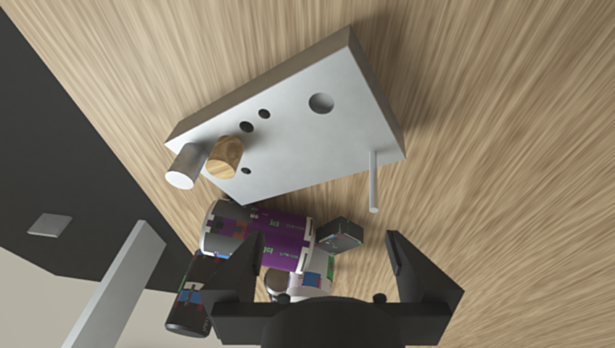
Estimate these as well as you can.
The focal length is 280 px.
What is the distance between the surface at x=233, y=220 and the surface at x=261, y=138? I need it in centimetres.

12.5

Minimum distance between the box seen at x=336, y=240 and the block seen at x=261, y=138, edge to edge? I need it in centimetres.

9.2

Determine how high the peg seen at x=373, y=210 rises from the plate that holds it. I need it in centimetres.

5.1

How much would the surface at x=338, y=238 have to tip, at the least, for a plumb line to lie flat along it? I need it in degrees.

90

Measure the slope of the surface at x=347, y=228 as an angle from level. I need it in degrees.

90

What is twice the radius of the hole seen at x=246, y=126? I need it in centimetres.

1.1

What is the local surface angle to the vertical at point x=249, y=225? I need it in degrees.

11

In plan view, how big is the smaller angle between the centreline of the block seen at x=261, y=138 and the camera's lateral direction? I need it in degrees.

33

